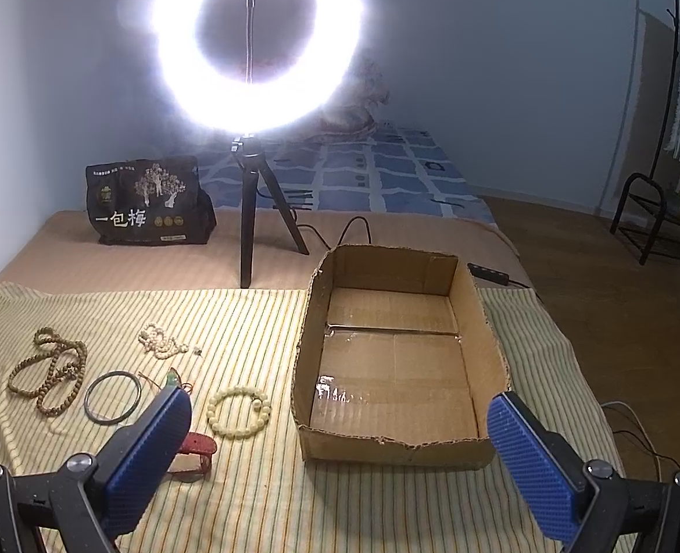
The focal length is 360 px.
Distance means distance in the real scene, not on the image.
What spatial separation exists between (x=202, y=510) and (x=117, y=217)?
510 millimetres

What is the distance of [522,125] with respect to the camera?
1534 mm

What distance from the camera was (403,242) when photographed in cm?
59.5

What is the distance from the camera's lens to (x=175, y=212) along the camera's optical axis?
20.94 inches

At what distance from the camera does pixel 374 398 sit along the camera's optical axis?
1.061ft

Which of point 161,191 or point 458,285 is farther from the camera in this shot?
point 161,191

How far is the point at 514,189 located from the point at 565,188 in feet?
1.078

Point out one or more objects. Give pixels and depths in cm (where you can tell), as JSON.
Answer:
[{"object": "pale bracelet", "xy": [238, 413]}, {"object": "box", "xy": [394, 453], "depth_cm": 23.5}, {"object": "red strap", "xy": [194, 448], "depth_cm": 22.9}]

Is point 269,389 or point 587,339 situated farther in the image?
point 587,339

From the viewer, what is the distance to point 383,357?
36.8cm

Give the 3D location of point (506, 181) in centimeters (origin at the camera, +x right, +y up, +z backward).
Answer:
(88.6, 50.8, -171.7)

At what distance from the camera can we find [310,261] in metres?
0.538

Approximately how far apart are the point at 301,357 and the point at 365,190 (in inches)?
23.55

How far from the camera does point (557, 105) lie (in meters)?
1.436

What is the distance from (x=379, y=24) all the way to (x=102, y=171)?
1400 mm

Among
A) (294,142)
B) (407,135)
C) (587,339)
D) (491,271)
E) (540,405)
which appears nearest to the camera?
(540,405)

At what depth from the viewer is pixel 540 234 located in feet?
4.761

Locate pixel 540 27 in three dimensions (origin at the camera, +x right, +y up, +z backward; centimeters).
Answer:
(97.4, 121.6, -122.2)
